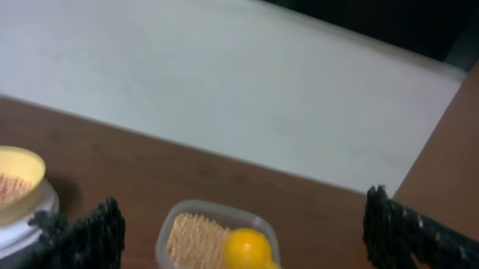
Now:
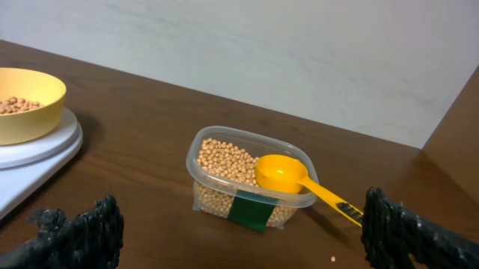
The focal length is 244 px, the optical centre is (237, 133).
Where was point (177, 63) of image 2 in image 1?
[160, 117]
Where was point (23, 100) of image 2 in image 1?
[3, 174]
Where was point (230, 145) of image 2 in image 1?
[202, 217]
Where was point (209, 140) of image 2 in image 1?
[182, 215]
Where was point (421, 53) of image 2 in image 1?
[385, 115]
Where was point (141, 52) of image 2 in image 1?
[125, 107]
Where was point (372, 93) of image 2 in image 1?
[343, 148]
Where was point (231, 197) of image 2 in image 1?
out of view
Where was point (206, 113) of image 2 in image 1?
[185, 170]
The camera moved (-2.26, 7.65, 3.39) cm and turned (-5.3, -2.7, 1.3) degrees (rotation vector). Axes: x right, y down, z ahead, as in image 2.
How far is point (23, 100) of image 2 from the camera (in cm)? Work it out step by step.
Same point in image 1: (3, 174)
Lens distortion: small
With the camera's turn undone = (3, 174) rotated by (5.3, 2.7, -1.3) degrees = (27, 155)
Parallax in y = 155 − 100 = 55 px
Pixels from centre = 155 − 133 = 22 px
Depth = (focal length × move down − pixels from centre × move ahead) ÷ parallax = (244 × 7.65 − 22 × 3.39) ÷ 55 = (1866.6 − 74.58) ÷ 55 = 1792.02 ÷ 55 = 32.6 cm
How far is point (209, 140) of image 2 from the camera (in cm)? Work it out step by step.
Same point in image 1: (182, 215)
Lens distortion: small
With the camera's turn undone = (182, 215) rotated by (5.3, 2.7, -1.3) degrees = (197, 191)
Parallax in y = 191 − 140 = 51 px
Pixels from centre = 191 − 133 = 58 px
Depth = (focal length × move down − pixels from centre × move ahead) ÷ parallax = (244 × 7.65 − 58 × 3.39) ÷ 51 = (1866.6 − 196.62) ÷ 51 = 1669.98 ÷ 51 = 32.7 cm
